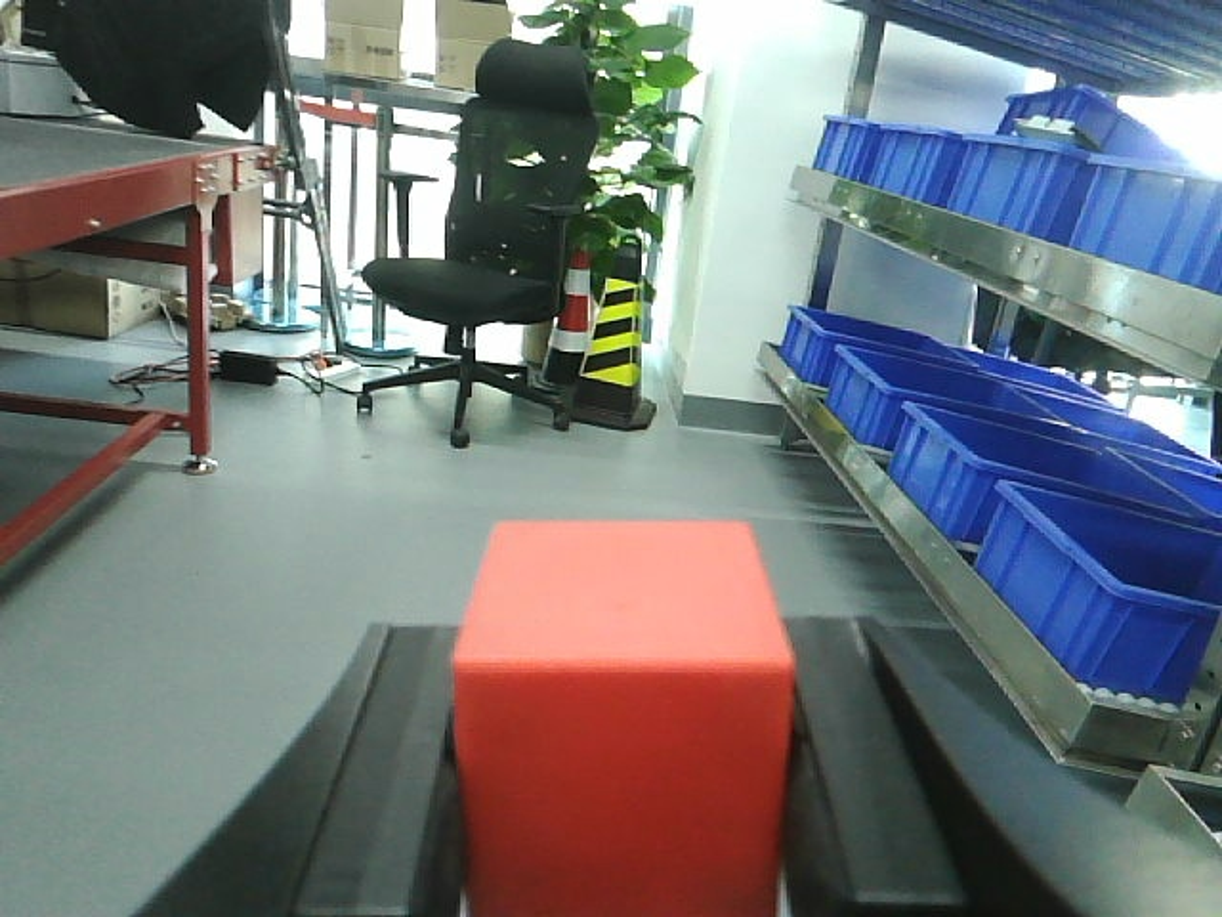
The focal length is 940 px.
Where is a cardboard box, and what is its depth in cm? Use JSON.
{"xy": [455, 71], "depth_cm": 335.2}
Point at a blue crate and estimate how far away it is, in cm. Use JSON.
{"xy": [1016, 182], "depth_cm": 164.5}
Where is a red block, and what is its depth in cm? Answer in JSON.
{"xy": [625, 658], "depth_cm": 8.4}
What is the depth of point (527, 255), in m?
3.090
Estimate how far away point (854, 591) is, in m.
2.253
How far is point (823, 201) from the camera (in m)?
2.572
